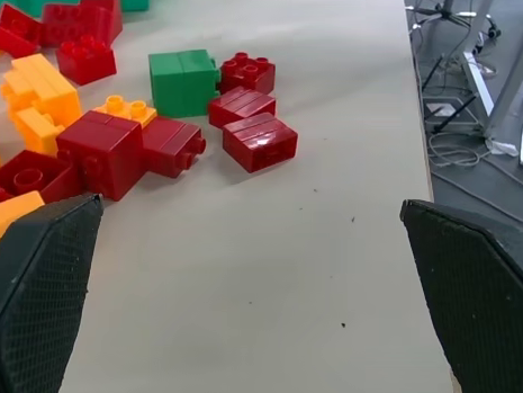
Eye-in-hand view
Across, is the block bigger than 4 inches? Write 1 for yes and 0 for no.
0
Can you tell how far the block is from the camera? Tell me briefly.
Roughly 10.6 inches from the viewpoint.
